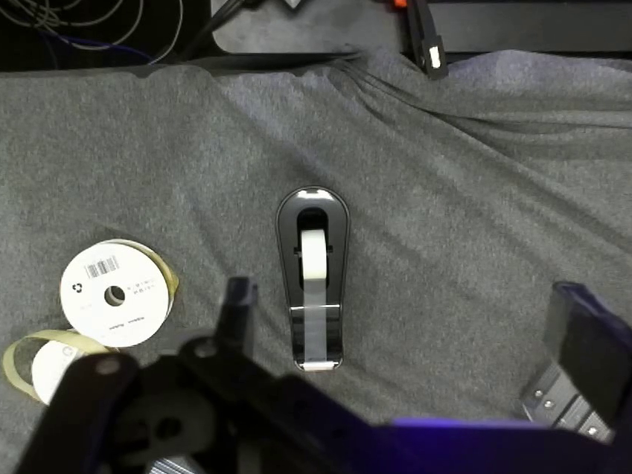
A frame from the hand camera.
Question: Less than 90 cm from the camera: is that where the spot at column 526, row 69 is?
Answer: yes

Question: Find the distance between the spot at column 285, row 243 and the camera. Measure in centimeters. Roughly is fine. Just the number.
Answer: 47

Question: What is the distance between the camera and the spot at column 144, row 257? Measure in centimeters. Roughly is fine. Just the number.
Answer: 50

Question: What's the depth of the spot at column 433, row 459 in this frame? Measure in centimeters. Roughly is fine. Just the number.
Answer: 8

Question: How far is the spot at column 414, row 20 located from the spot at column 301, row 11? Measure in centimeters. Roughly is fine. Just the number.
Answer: 10

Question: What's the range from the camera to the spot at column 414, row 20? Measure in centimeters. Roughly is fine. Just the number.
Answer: 47

